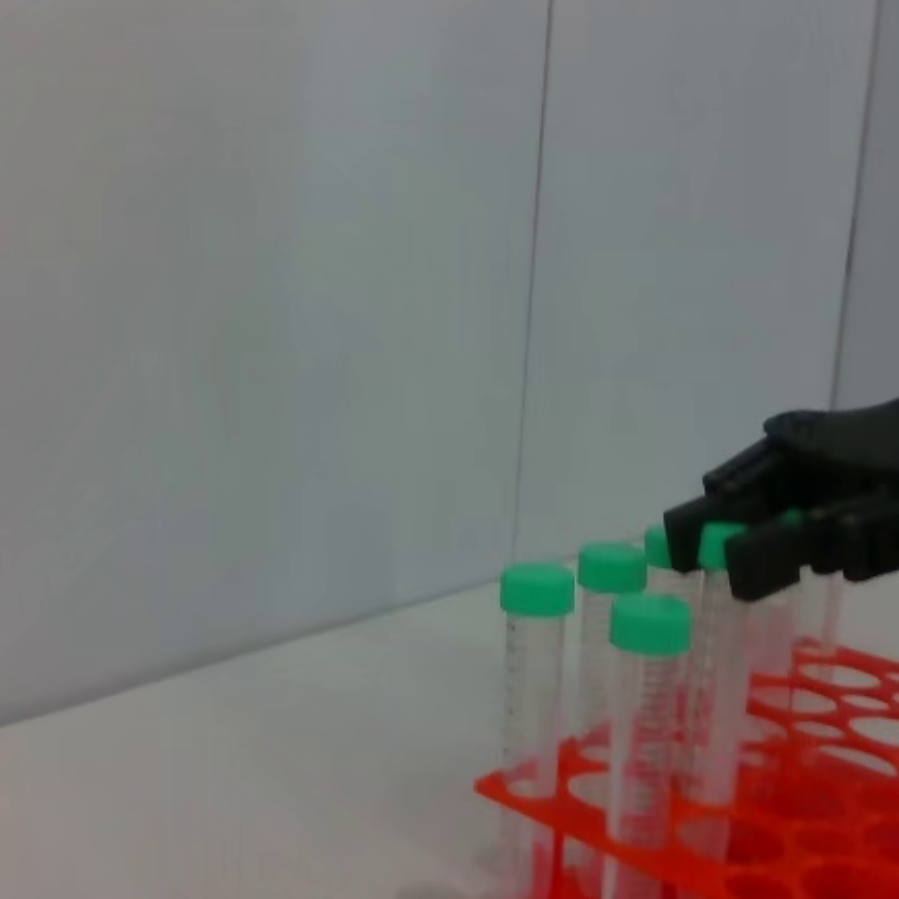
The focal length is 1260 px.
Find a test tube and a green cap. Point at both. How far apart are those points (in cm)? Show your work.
Test tube: at (536, 590), depth ≈ 35.1 cm
Green cap: at (649, 625), depth ≈ 32.6 cm
Gap across the image ≈ 2.7 cm
Depth gap = 35.1 - 32.6 = 2.5 cm
Total distance = √(gap across the image² + depth gap²) = √(2.7² + 2.5²) = 3.7 cm
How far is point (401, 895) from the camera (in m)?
0.404
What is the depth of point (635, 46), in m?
0.721
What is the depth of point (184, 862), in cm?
41.5
